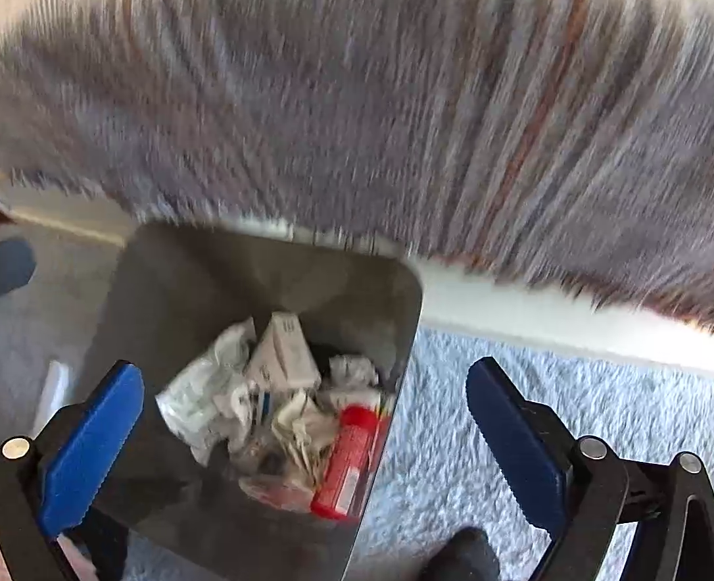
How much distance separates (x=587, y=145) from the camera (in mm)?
100

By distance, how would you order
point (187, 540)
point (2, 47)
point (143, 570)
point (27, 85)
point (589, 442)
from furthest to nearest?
1. point (143, 570)
2. point (187, 540)
3. point (27, 85)
4. point (2, 47)
5. point (589, 442)

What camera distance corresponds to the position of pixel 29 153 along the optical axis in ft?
0.632

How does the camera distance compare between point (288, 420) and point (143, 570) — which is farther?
point (143, 570)

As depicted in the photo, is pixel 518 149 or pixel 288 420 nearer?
pixel 518 149

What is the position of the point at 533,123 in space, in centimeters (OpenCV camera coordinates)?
(5.1, -4.5, 10.0)

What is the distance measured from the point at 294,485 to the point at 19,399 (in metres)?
0.477

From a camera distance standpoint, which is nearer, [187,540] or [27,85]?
[27,85]

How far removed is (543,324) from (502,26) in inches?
13.10

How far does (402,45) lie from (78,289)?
58.2cm

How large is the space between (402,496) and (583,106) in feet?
1.271

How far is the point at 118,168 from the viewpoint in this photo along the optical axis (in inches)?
7.40

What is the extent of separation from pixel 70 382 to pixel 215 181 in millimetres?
460

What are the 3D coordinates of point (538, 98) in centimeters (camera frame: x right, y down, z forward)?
(5.0, -4.8, 9.0)

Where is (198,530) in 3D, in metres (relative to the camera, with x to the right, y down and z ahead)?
(-0.082, 0.136, 0.184)

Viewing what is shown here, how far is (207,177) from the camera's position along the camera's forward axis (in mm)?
178

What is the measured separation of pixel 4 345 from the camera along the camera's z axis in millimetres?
476

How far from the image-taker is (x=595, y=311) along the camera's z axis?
33.6 cm

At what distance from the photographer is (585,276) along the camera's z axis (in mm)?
176

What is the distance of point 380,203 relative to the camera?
0.166m

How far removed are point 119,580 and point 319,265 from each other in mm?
484

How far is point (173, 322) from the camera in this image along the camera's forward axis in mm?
285

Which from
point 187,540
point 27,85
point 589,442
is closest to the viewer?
point 589,442
